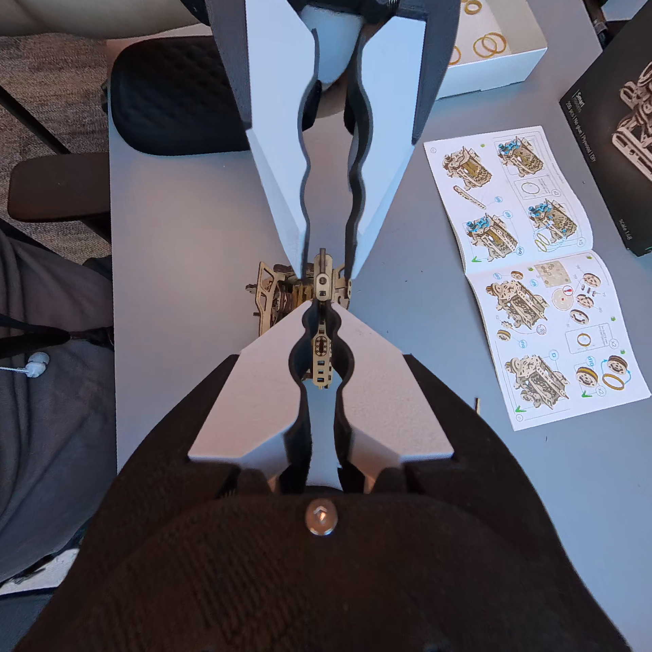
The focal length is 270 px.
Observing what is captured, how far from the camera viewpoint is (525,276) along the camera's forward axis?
10.66 inches

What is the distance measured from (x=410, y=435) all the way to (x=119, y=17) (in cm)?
35.3

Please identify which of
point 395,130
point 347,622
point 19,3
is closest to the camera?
point 347,622

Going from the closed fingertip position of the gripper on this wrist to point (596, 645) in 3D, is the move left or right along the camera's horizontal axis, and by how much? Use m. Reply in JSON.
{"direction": "right", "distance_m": 0.041}

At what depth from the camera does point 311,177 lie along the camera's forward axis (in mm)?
283

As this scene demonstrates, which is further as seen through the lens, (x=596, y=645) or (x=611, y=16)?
(x=611, y=16)

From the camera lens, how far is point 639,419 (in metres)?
0.26

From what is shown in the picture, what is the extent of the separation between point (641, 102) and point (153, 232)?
0.47m

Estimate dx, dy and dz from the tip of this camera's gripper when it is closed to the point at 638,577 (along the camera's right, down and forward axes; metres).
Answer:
(0.265, 0.226, 0.078)

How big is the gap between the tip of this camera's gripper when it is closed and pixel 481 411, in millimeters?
195

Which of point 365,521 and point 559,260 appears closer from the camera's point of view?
point 365,521

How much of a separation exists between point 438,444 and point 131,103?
381 millimetres

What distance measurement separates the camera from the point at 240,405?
77 millimetres

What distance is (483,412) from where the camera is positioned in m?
0.25

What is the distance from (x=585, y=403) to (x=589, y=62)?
1.329 ft

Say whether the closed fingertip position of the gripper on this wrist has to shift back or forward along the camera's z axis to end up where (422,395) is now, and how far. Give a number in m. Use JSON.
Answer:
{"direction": "back", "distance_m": 0.073}

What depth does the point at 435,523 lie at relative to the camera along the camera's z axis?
0.161 feet

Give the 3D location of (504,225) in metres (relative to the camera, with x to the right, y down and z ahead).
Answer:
(0.181, -0.102, 0.277)

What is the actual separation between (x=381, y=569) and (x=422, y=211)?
301 millimetres

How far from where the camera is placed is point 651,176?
255 mm

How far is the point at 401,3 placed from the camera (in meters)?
0.10

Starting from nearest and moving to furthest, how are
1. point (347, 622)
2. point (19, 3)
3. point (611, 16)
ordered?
point (347, 622), point (19, 3), point (611, 16)

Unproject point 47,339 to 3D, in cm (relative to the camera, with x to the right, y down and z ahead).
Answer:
(-22.6, 1.1, 22.1)

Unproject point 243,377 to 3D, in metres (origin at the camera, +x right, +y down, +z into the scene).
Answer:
(-0.026, 0.016, 0.086)

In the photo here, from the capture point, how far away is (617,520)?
0.24 m

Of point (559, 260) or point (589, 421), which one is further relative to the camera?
point (559, 260)

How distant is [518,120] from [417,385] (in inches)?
15.29
